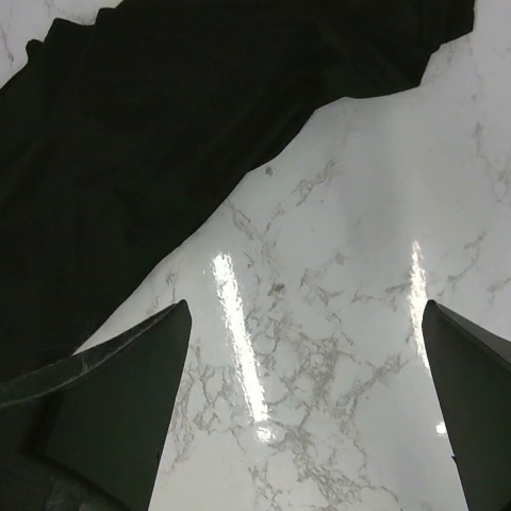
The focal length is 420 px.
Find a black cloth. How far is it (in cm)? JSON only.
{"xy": [135, 117], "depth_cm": 28.2}
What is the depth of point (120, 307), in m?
0.31
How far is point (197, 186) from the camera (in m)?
0.28
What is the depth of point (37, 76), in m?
0.29
